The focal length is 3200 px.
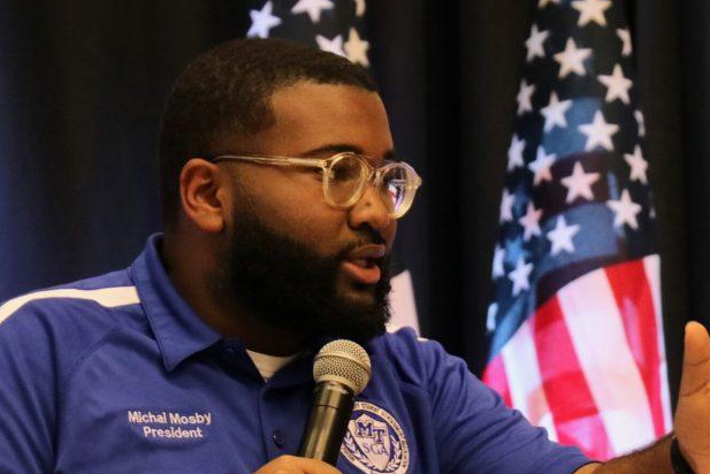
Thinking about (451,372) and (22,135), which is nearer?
(451,372)

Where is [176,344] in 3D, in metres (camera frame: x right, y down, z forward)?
(-0.25, 0.15, 4.50)

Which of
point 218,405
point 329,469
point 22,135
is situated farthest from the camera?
point 22,135

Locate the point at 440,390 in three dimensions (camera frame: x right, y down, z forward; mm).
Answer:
(135, 243, 5060)

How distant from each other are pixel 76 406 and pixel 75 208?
299 centimetres

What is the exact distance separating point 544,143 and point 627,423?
757mm

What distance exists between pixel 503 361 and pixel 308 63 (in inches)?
99.8

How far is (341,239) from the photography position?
4676 millimetres

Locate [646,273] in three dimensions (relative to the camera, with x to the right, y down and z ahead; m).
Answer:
(0.67, 0.08, 7.34)

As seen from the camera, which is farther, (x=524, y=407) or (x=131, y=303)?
(x=524, y=407)

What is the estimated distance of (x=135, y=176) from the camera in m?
7.30

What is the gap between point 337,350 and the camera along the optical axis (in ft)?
13.9

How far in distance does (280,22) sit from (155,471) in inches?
118

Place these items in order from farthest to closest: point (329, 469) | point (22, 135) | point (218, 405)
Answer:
point (22, 135), point (218, 405), point (329, 469)

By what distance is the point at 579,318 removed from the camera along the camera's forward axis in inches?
286

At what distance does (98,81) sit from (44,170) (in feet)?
0.90

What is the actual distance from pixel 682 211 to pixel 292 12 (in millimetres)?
1413

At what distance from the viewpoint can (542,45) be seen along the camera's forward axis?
25.2ft

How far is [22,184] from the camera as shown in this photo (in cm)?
716

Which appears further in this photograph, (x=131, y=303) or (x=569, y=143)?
(x=569, y=143)

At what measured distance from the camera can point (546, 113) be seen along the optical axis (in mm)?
7556

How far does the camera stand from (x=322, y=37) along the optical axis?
7.04 meters

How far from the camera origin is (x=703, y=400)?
12.7 feet
